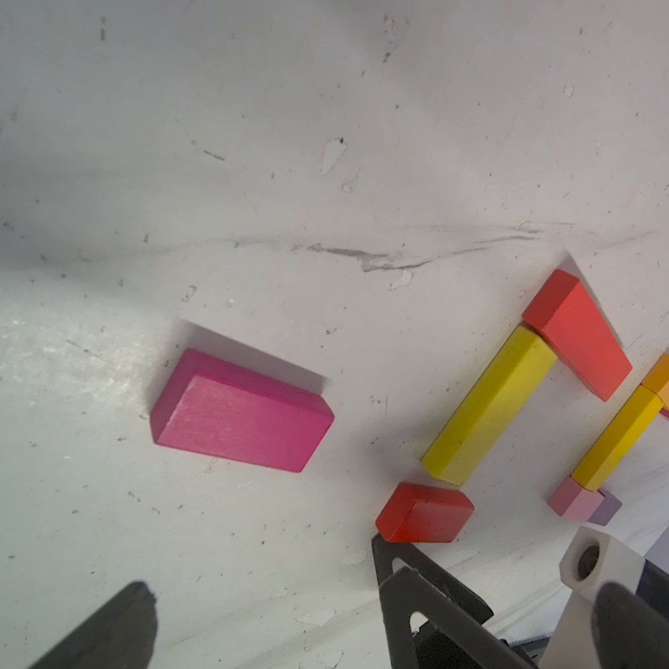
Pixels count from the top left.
From the camera's viewpoint, the farther of the small red block at (424, 513) and the magenta block at (240, 412) is the small red block.
Of the long yellow block at (488, 402) and the marble table at (372, 143), the shallower in depth is the marble table.
The small red block at (424, 513) is roughly 0.034 m across.
